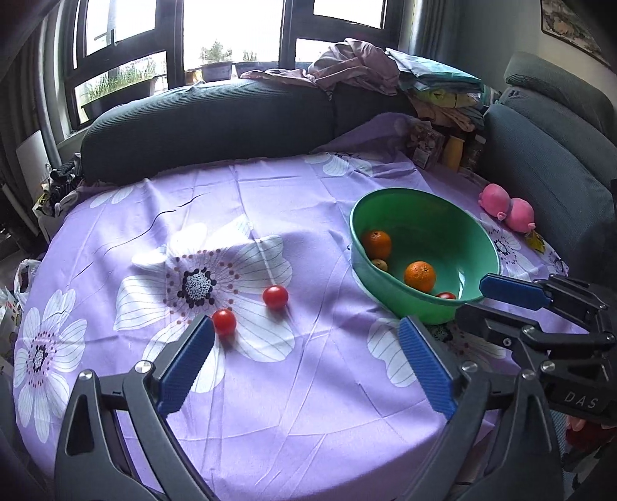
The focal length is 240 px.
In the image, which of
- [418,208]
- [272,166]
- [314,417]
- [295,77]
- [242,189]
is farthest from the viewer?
[295,77]

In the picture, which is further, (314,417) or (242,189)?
(242,189)

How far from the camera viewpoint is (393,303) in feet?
0.758

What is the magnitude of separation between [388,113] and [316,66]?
0.827 feet

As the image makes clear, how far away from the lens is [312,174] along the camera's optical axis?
0.492 m

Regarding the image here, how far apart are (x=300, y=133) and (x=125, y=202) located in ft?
1.552

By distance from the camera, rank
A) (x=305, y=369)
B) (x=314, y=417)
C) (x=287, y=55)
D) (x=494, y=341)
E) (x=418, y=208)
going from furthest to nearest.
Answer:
(x=287, y=55)
(x=418, y=208)
(x=305, y=369)
(x=314, y=417)
(x=494, y=341)

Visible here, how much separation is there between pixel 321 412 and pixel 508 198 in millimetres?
640

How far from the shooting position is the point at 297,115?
1.815ft

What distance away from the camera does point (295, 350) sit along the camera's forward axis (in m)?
0.228

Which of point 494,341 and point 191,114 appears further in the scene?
point 191,114

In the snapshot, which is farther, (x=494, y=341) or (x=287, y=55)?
(x=287, y=55)

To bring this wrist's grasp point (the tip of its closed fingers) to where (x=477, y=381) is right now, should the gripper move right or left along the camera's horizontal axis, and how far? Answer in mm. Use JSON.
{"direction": "right", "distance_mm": 57}

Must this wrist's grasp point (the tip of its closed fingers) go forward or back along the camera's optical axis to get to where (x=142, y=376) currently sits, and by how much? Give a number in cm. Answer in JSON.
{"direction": "back", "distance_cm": 7.1}

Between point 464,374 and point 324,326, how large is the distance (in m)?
0.192

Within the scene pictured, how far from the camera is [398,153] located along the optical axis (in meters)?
0.597

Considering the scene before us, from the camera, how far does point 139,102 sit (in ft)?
1.478

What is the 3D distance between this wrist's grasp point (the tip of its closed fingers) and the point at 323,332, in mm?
122

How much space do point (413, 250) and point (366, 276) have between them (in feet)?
0.449

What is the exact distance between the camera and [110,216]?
1.182 feet

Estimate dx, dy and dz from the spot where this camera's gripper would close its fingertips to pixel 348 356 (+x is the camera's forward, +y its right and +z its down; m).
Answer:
(0.087, 0.039, 0.069)

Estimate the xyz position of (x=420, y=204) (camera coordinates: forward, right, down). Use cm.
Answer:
(33.6, 17.2, -7.4)

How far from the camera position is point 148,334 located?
0.200 metres

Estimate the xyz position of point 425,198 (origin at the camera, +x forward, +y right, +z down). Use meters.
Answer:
(0.329, 0.179, -0.083)

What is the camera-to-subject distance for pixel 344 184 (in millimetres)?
464

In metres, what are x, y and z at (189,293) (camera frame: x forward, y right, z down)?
(0.253, -0.143, 0.049)

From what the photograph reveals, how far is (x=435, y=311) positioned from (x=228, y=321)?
21.1 cm
